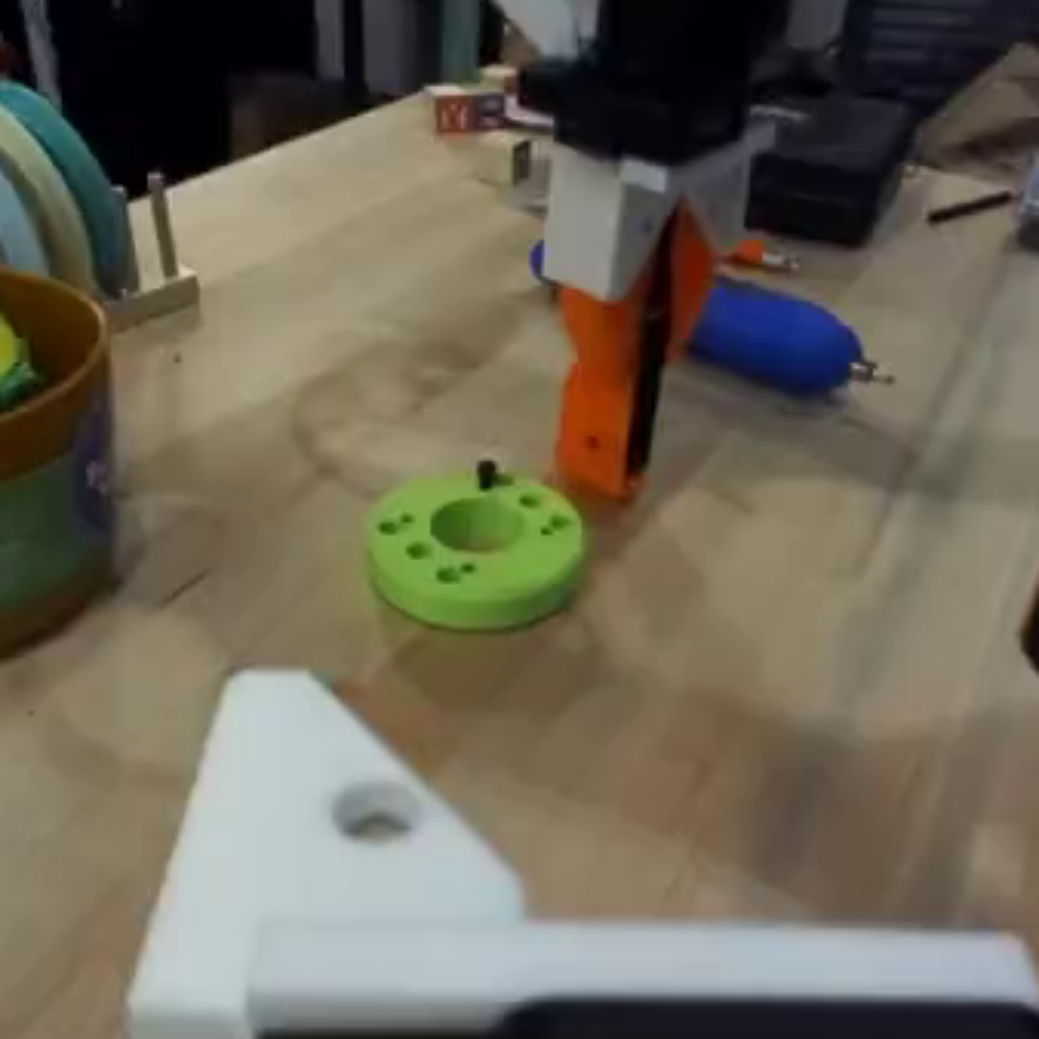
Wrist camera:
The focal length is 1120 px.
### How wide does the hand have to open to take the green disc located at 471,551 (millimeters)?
84 mm.

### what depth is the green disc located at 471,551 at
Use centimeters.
46.4 cm.

